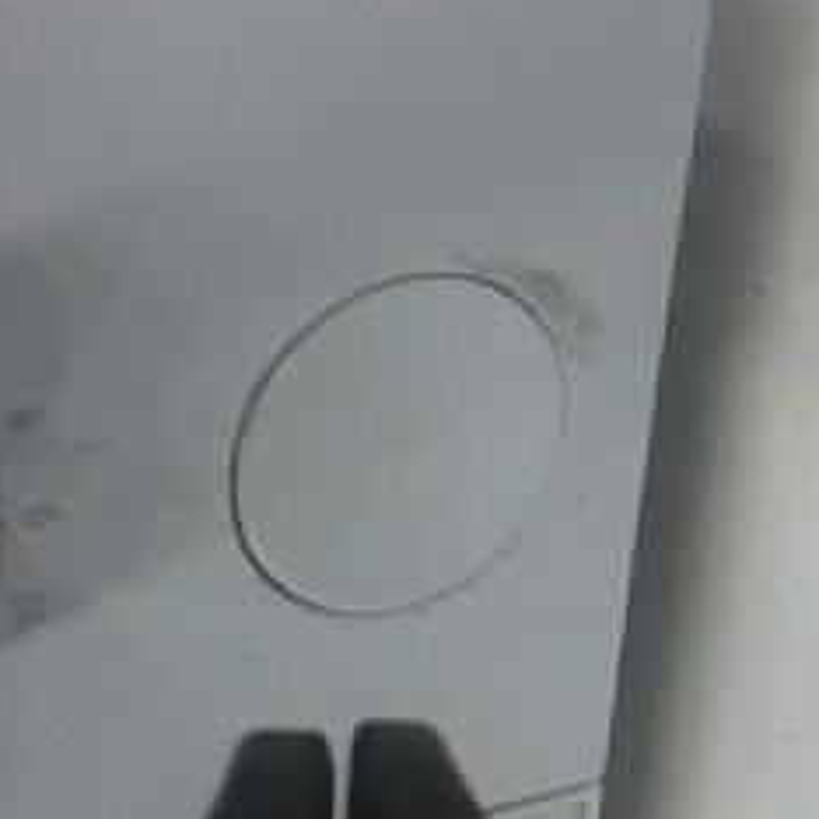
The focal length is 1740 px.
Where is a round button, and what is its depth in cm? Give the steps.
Location: (397, 442)
Edges: (266, 581), (533, 313)
Size in pixels = √((533 - 266)² + (581 - 313)²) = 378 px
Physical size ≈ 3.6 cm
Depth = focal length × physical size / size in pixels = 1740 × 3.6 / 378 = 16.6 cm
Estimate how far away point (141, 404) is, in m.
0.151
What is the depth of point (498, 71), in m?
0.154
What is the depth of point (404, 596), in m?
0.173
